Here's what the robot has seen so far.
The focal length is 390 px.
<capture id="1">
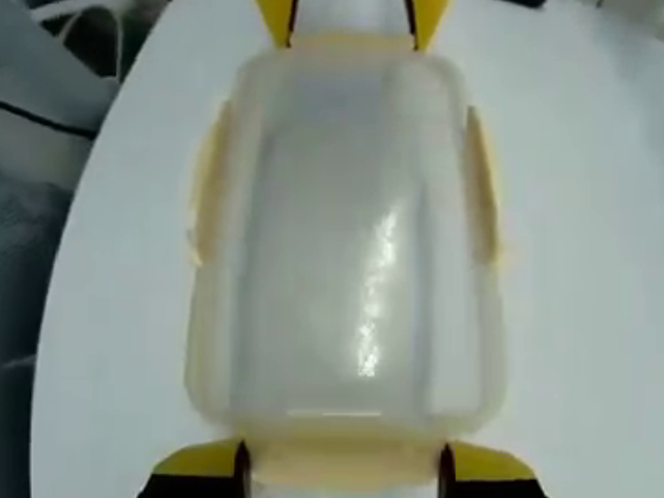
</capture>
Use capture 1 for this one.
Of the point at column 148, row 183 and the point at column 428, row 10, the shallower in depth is the point at column 428, row 10.
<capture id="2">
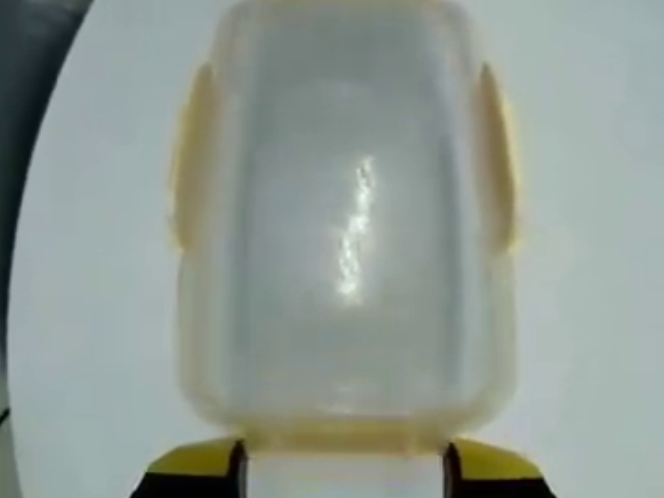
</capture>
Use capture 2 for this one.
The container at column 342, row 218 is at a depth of 192 mm.
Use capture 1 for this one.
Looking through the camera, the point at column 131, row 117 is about 270 mm away.
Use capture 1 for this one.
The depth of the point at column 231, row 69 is 284 mm.
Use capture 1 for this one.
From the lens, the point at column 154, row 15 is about 499 mm away.
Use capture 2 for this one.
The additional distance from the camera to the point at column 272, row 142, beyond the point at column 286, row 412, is 29 mm.
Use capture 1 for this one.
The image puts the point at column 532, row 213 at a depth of 243 mm.
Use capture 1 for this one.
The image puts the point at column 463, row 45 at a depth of 300 mm.
